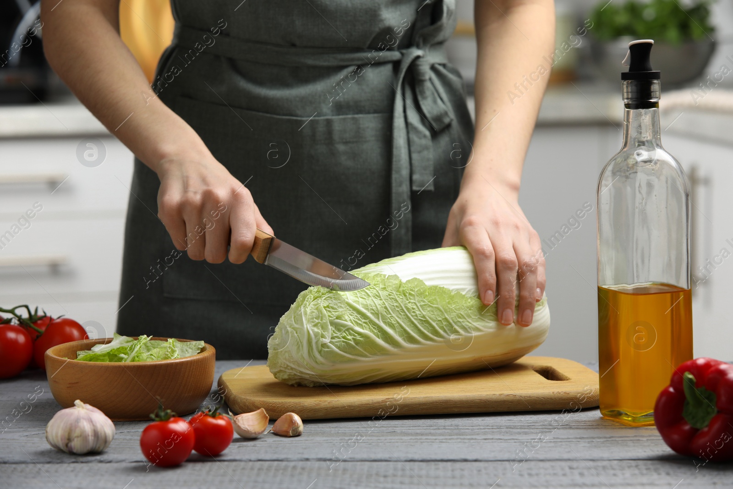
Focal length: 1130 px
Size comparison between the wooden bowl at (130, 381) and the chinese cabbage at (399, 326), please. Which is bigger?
the chinese cabbage

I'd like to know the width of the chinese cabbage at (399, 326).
10.9 cm

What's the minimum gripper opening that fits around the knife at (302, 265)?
2.4 cm

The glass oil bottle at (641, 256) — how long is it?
31.0 cm

